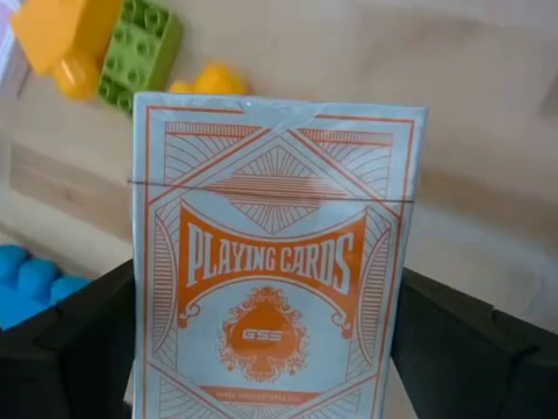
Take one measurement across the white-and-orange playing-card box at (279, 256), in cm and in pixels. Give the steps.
Physical span ≈ 6.3 cm
Endpoints: (135, 256), (402, 256)
Span in pixels = 402 - 135 = 267 px
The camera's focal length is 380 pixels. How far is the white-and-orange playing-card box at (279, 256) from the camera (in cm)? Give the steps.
Depth = focal length × physical span / span in pixels = 380 × 6.3 / 267 = 9.0 cm
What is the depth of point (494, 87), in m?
0.170
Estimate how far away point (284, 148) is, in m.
0.082
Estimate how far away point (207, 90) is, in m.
0.193
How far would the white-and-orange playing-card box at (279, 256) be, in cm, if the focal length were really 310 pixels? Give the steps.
Depth = focal length × physical span / span in pixels = 310 × 6.3 / 267 = 7.3 cm
